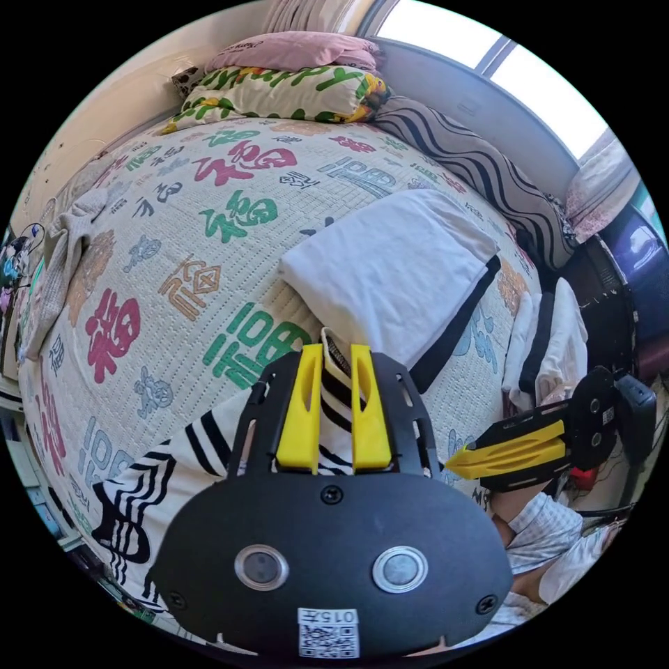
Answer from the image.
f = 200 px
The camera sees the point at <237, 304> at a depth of 20 centimeters.
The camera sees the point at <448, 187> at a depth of 44 centimeters.
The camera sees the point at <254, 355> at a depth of 19 centimeters.
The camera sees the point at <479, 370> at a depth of 26 centimeters.
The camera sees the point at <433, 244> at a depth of 22 centimeters.
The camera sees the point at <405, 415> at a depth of 7 centimeters.
